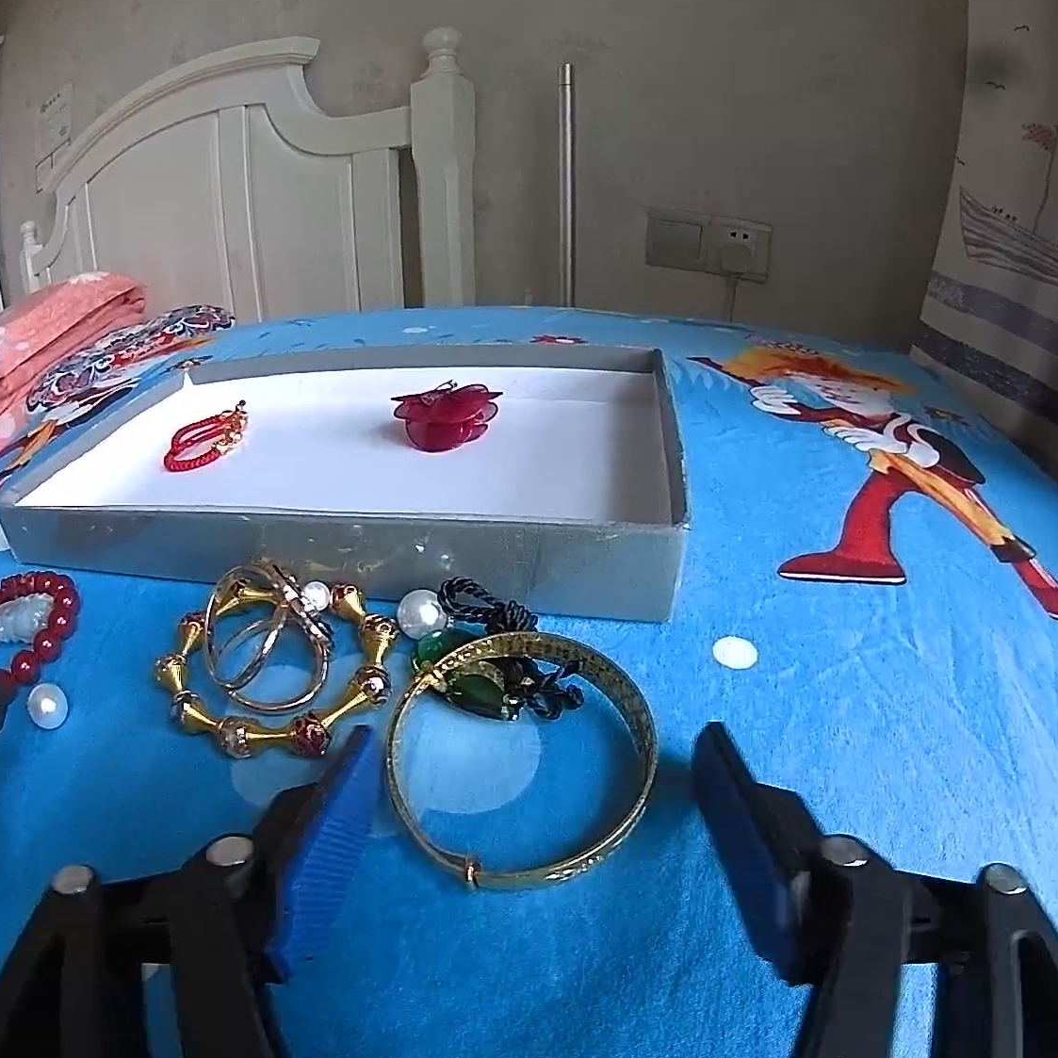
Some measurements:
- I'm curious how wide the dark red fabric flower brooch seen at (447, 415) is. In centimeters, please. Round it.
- 4 centimeters
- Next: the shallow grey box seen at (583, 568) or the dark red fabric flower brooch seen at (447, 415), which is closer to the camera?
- the shallow grey box
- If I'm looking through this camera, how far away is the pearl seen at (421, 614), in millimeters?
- 151 millimeters
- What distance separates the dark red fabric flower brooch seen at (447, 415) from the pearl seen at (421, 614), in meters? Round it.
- 0.11 meters
